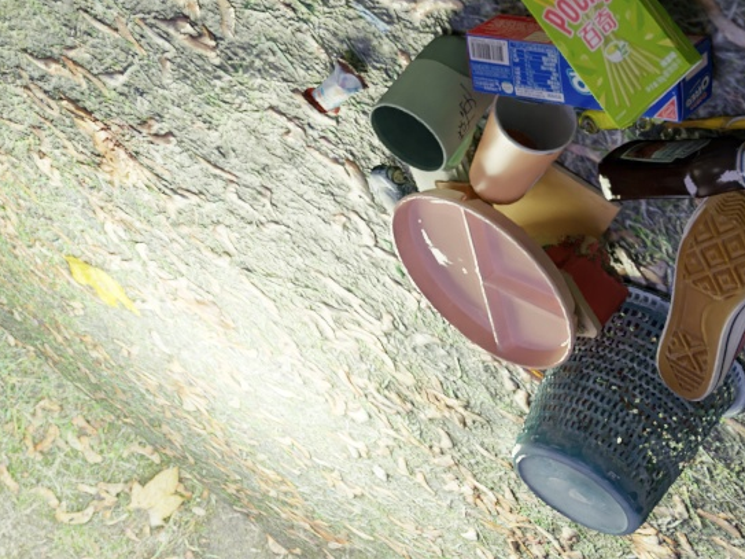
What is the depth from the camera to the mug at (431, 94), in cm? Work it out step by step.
Edges: (465, 39), (380, 142)
Physical size across the view ~ 12.2 cm
Size in pixels = sqrt((465 - 380)**2 + (142 - 39)**2) = 134 px
Focal length ~ 1260 px
Distance from the camera = focal length * physical size / size in pixels = 1260 * 12.2 / 134 = 114.7 cm
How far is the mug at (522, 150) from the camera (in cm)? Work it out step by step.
Edges: (540, 102), (502, 205)
Physical size across the view ~ 10.1 cm
Size in pixels = sqrt((540 - 502)**2 + (205 - 102)**2) = 110 px
Distance from the camera = focal length * physical size / size in pixels = 1260 * 10.1 / 110 = 115.7 cm
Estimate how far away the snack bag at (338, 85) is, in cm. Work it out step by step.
Edges: (308, 104), (357, 60)
Physical size across the view ~ 6.8 cm
Size in pixels = sqrt((357 - 308)**2 + (104 - 60)**2) = 66 px
Distance from the camera = focal length * physical size / size in pixels = 1260 * 6.8 / 66 = 129.8 cm
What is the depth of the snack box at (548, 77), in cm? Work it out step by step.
Edges: (467, 51), (713, 83)
Physical size across the view ~ 20.2 cm
Size in pixels = sqrt((713 - 467)**2 + (83 - 51)**2) = 248 px
Distance from the camera = focal length * physical size / size in pixels = 1260 * 20.2 / 248 = 102.6 cm
